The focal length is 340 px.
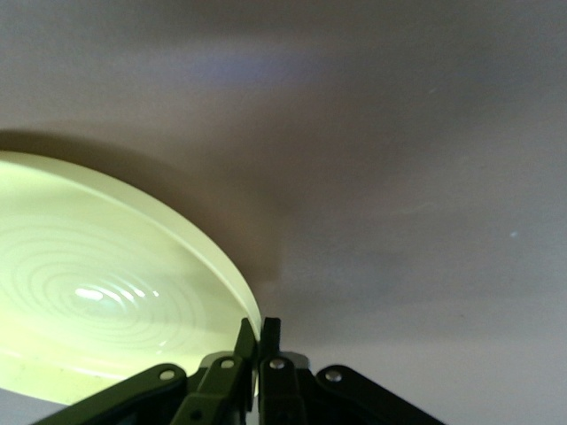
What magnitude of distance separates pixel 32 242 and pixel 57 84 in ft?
0.256

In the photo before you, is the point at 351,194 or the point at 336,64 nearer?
the point at 336,64

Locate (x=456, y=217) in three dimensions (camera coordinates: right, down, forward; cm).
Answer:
(6.6, 0.1, 13.2)

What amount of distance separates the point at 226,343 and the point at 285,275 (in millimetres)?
58

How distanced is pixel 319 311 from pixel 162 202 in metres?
0.094

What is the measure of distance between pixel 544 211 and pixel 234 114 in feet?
0.392

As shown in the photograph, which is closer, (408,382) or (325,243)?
(325,243)

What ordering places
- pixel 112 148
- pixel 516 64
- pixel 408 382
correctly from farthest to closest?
1. pixel 408 382
2. pixel 112 148
3. pixel 516 64

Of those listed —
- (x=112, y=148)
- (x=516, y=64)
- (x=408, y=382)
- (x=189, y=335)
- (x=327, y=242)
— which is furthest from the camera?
(x=408, y=382)

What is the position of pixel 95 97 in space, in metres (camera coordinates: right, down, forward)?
(-0.060, -0.037, 0.107)

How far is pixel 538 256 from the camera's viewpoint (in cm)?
14.3

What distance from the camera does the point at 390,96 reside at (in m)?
0.103

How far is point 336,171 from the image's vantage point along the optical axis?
0.121 meters

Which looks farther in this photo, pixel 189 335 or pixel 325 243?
pixel 189 335

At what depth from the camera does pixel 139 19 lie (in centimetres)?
9.2

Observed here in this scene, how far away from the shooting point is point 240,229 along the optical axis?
14.1 cm

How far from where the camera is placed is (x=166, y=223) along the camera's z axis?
0.392 ft

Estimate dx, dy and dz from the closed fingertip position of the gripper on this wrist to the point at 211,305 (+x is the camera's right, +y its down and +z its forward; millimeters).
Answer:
(-25, -16, 1)

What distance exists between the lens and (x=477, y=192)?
124 millimetres

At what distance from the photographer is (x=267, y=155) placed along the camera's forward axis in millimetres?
118

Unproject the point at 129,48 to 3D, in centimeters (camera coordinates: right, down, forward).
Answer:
(-4.5, -4.7, 9.7)

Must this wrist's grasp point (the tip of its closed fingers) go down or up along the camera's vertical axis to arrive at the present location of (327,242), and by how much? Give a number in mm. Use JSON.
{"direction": "up", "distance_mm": 48}

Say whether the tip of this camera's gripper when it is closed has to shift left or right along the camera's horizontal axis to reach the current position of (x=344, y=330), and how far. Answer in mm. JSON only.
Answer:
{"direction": "right", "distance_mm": 42}

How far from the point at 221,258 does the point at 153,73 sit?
69mm

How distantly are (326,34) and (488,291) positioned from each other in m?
0.137

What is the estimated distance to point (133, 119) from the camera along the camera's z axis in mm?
112

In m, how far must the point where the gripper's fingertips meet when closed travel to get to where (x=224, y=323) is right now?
0.022
